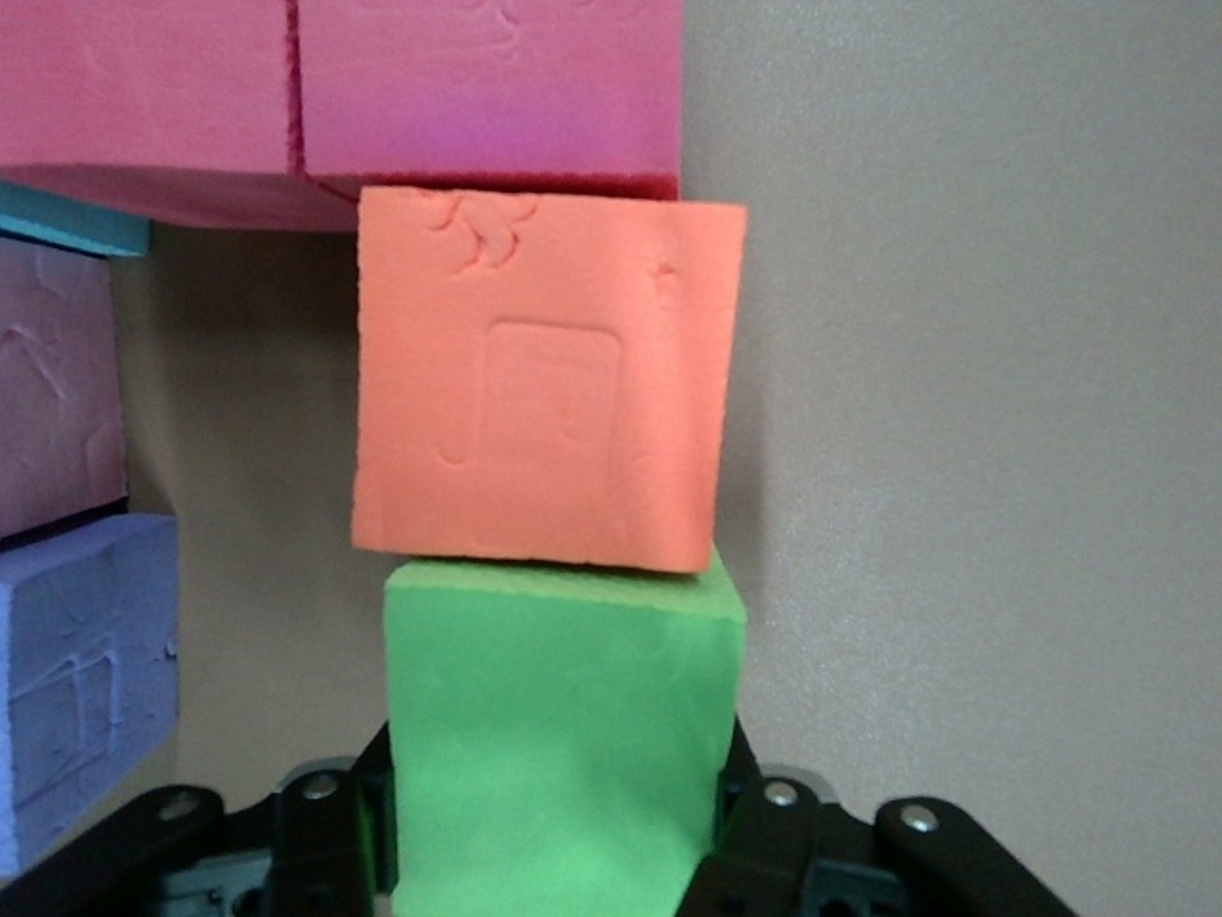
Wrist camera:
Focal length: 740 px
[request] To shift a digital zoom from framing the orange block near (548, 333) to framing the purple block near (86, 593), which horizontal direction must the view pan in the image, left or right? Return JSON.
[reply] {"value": "left"}
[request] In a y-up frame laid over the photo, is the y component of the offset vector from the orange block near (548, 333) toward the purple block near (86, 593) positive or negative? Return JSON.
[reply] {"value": "negative"}
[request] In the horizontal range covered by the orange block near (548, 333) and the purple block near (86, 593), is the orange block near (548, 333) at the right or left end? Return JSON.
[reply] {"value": "right"}
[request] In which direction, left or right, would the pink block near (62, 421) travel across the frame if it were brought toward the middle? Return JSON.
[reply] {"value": "right"}
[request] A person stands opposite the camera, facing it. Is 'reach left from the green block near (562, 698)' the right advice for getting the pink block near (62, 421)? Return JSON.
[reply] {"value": "no"}
